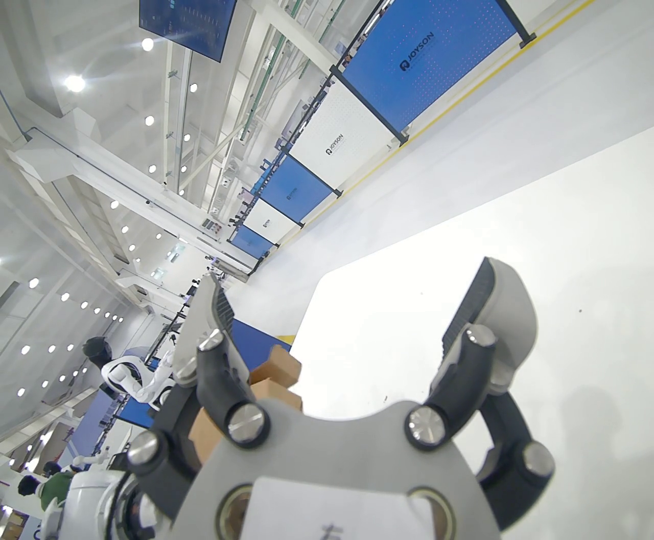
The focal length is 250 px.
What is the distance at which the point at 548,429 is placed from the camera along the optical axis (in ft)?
0.777

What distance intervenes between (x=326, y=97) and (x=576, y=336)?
346.1 centimetres

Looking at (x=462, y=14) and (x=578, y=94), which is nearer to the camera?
(x=578, y=94)

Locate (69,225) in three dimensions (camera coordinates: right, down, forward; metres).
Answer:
(-4.642, -0.529, 3.959)

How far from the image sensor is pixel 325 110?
3178 millimetres

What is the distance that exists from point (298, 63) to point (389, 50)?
72.44 inches

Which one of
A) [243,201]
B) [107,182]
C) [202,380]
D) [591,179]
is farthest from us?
[243,201]

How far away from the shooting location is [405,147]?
3050 mm

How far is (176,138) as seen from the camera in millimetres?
4645

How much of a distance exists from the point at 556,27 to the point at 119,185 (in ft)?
18.362

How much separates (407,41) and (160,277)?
6480mm

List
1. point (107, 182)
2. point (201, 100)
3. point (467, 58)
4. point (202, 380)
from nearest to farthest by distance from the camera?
point (202, 380), point (467, 58), point (107, 182), point (201, 100)

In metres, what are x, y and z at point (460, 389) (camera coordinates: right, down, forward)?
(0.032, 0.034, 0.061)

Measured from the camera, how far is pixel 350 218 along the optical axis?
10.439ft

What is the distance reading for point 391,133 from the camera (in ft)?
10.537

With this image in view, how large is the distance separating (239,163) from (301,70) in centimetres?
226.9

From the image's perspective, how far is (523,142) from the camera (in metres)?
1.449

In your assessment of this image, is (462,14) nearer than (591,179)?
No

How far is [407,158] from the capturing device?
279.1 centimetres

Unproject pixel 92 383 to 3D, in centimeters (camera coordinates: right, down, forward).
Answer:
(-518.6, 275.0, 478.5)

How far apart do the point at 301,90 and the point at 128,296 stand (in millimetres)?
5915

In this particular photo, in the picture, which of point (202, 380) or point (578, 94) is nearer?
point (202, 380)

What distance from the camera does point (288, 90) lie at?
3.908 meters
